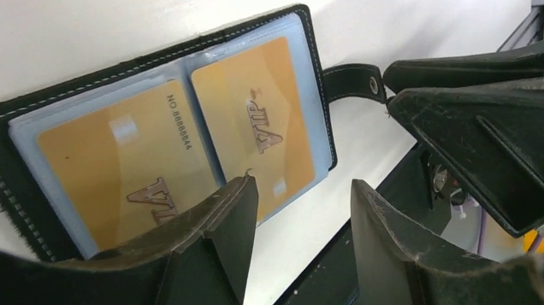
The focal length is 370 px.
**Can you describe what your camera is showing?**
My camera shows an open black card holder with white stitching and two gold VIP cards inside, lying on a white surface near black gripper fingers.

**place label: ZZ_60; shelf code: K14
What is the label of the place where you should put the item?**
The place label is ZZ_60.

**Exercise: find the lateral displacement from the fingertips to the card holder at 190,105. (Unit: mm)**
48 mm to the left, roughly.

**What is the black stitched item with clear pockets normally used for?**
It is normally used for keeping and carrying cards.

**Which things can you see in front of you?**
I can see an open black card holder, two gold cards in its clear pockets, a white surface and black gripper parts.

